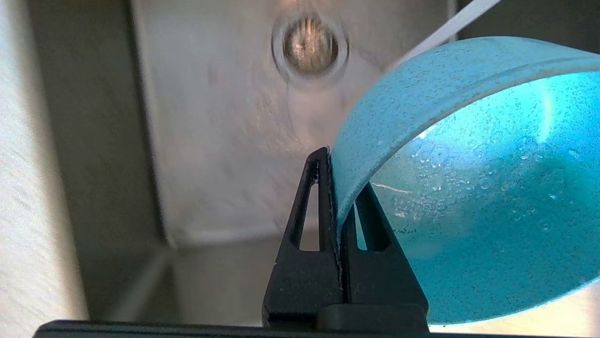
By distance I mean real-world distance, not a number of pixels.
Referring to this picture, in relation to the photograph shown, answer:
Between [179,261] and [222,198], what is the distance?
10.4 cm

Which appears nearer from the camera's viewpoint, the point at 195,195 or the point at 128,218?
the point at 128,218

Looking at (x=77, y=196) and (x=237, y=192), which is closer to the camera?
(x=77, y=196)

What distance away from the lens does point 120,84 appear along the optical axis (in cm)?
34.5

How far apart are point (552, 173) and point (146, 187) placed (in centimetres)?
40.5

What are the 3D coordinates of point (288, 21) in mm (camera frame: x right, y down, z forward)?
(-18, -214, 434)

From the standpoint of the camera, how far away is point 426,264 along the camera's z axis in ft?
0.583

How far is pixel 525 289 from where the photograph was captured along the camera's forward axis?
0.507 ft

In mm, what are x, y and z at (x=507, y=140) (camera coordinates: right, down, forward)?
(106, -16, 156)

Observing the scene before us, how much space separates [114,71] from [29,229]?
0.195 meters

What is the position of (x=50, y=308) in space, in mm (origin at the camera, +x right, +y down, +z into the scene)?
(-186, 101, 223)

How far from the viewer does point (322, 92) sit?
1.502 ft

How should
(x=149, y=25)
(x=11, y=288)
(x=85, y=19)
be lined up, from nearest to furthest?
(x=11, y=288) < (x=85, y=19) < (x=149, y=25)

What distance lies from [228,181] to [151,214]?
111mm

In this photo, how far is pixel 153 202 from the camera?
1.353ft

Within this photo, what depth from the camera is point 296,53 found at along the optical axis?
44.2cm

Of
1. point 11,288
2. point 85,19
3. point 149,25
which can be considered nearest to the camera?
point 11,288

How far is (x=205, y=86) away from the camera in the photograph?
42.3 cm

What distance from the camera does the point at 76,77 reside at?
10.01 inches

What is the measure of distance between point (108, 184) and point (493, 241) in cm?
31.9

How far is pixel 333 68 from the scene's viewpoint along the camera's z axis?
45.5 centimetres

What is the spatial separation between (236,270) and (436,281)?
288 millimetres

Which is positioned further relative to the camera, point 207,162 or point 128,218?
point 207,162
